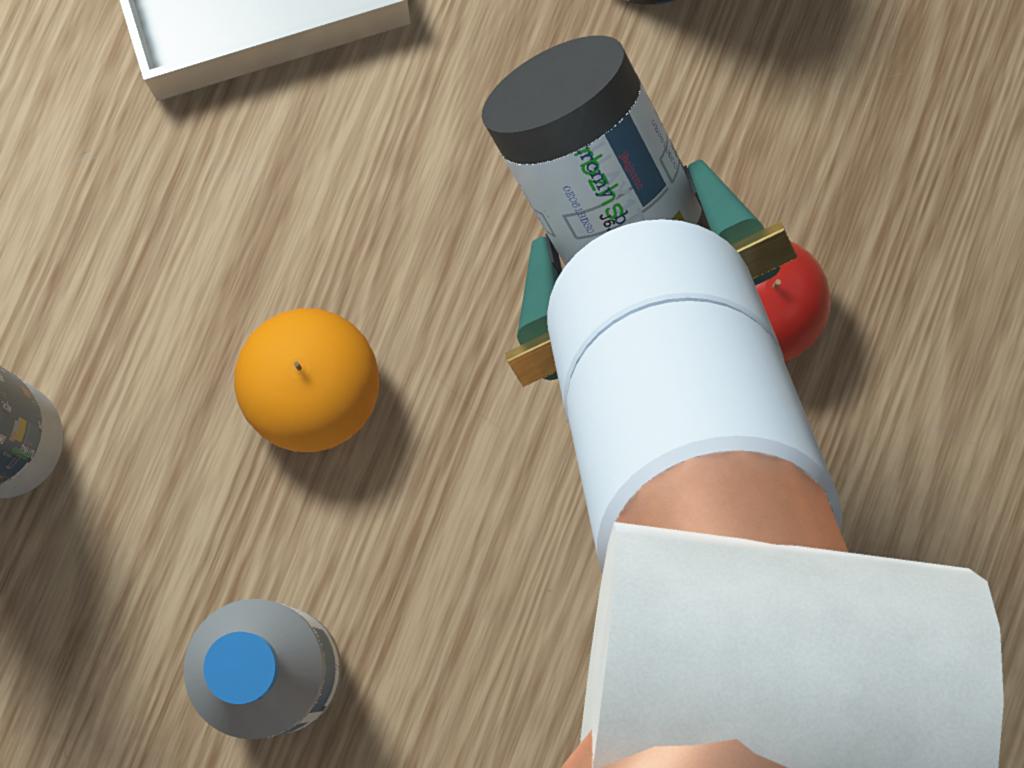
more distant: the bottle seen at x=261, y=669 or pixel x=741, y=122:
pixel x=741, y=122
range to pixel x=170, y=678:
85.0 centimetres
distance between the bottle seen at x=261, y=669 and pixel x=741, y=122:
38.4 centimetres
